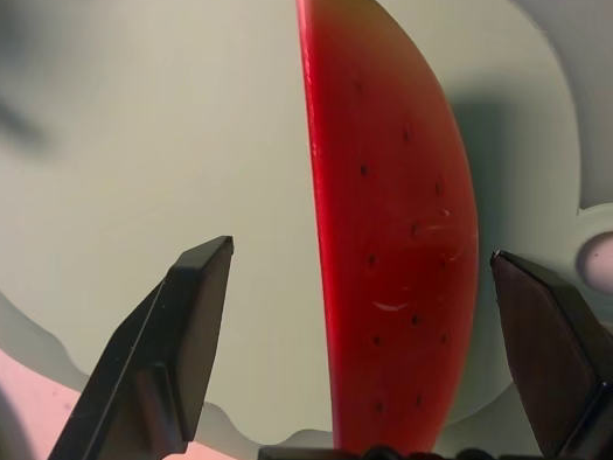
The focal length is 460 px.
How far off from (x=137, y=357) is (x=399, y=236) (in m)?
0.065

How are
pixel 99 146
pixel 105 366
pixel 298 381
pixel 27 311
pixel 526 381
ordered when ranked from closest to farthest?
1. pixel 105 366
2. pixel 526 381
3. pixel 298 381
4. pixel 99 146
5. pixel 27 311

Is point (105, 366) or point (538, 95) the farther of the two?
point (538, 95)

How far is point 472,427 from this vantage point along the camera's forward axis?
154 millimetres

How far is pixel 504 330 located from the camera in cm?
11.5

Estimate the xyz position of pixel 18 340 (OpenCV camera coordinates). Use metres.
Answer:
(-0.179, 0.069, 0.289)

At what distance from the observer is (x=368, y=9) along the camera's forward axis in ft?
0.355

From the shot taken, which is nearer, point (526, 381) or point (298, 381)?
point (526, 381)

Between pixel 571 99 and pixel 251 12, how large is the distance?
0.387 ft

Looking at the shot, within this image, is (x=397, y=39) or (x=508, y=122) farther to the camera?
(x=508, y=122)

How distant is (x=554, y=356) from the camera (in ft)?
0.293

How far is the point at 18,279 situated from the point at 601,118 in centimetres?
30.5

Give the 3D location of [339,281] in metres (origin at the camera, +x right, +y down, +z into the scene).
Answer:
(0.007, 0.012, 0.102)

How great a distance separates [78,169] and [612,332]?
0.242 m

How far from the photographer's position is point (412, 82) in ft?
0.382

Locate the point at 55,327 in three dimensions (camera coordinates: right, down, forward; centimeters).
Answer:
(-14.4, 5.6, 26.7)

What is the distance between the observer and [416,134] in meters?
0.116

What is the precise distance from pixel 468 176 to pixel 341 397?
7.1 centimetres

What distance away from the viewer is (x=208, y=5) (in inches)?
7.37

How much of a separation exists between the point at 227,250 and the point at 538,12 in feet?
0.368

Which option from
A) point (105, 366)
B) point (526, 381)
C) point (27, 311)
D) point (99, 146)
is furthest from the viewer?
point (27, 311)

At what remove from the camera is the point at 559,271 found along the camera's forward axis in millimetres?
135

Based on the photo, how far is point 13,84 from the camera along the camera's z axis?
0.843 feet
